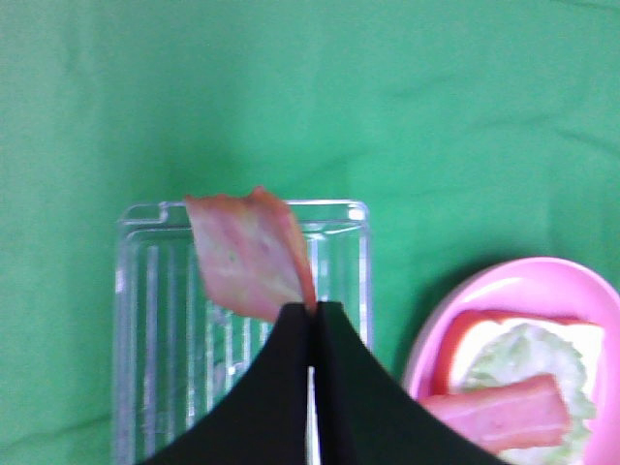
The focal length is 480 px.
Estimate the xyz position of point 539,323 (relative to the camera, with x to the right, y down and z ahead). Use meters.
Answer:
(0.166, 0.080, 0.347)

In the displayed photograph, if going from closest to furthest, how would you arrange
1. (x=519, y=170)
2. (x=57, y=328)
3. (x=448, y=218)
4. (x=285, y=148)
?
(x=57, y=328) < (x=285, y=148) < (x=448, y=218) < (x=519, y=170)

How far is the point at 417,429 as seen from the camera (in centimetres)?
6.7

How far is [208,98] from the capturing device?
11.48 inches

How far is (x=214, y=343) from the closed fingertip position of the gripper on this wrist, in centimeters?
18.1

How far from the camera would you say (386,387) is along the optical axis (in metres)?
0.080

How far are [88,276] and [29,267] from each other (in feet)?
0.095

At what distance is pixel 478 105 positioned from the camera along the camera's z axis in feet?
1.191

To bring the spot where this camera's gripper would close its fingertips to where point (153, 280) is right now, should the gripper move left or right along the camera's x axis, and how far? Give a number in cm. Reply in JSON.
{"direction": "left", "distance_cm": 8.8}

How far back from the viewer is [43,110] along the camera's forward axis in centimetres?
26.0

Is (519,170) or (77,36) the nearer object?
(77,36)

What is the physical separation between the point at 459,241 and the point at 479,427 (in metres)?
0.125

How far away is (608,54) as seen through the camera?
0.414 m

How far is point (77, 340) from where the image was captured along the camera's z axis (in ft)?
0.857

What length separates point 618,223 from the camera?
1.350 feet

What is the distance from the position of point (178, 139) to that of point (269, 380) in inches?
8.89

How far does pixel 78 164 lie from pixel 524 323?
0.308 meters

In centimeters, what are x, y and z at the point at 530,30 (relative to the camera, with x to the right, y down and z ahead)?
(17.7, -14.4, 38.3)

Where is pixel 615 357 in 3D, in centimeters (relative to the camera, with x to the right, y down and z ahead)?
(24.0, 11.5, 37.6)

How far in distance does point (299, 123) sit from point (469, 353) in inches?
7.55

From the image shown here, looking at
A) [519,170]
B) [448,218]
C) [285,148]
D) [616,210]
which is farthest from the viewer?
[616,210]

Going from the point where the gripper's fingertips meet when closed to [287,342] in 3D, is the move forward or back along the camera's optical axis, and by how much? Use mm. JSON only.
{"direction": "back", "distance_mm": 26}

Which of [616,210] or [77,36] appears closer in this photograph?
[77,36]

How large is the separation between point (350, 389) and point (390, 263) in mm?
258

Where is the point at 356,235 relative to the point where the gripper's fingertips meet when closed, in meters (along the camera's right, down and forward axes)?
(0.028, -0.017, 0.156)

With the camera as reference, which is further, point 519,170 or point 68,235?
point 519,170

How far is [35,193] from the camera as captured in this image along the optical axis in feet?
0.844
